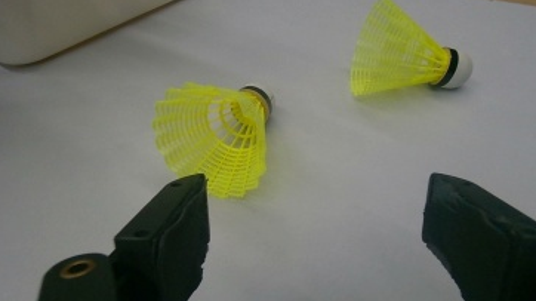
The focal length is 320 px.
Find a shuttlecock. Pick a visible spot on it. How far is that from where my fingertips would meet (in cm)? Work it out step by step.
Where the fingertips would meet: at (313, 190), depth: about 11.2 cm
Shuttlecock: at (205, 144), depth: about 19.1 cm
Ahead = object depth - fingertip depth = 19.1 - 11.2 = 7.9 cm
Right of the fingertips: about -5.8 cm
Down from the fingertips: about -2.3 cm
Distance = sqrt(ahead^2 + right^2 + down^2) = sqrt(7.9^2 + (-5.8)^2 + (-2.3)^2) = 10.1 cm
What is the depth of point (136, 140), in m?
0.217
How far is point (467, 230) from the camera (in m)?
0.079
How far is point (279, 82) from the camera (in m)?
0.254
